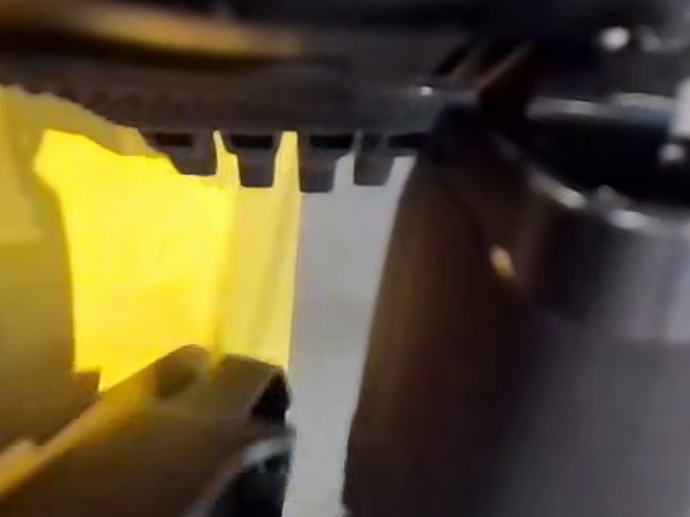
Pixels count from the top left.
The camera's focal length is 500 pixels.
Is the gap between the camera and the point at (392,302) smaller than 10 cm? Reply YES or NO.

YES

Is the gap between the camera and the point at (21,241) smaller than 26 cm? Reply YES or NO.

YES

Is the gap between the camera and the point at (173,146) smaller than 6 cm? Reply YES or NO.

NO

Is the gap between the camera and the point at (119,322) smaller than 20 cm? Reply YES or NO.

YES

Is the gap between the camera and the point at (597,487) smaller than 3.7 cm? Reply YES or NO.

NO

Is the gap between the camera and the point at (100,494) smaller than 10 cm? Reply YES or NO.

YES

